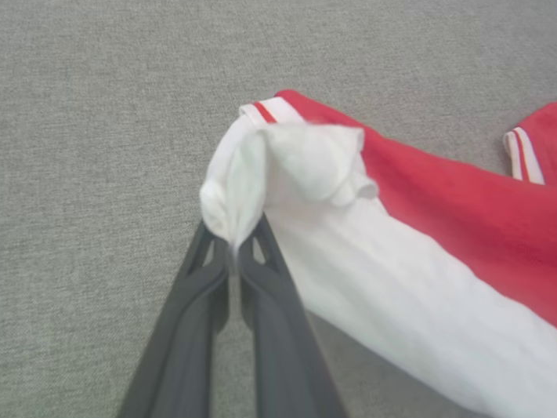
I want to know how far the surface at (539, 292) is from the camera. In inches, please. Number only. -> 7
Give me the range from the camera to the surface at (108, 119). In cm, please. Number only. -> 19
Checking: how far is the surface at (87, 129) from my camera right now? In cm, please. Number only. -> 19
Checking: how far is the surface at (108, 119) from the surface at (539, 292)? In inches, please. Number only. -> 9
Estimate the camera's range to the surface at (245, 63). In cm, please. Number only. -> 23
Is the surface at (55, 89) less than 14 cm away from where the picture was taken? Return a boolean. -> false
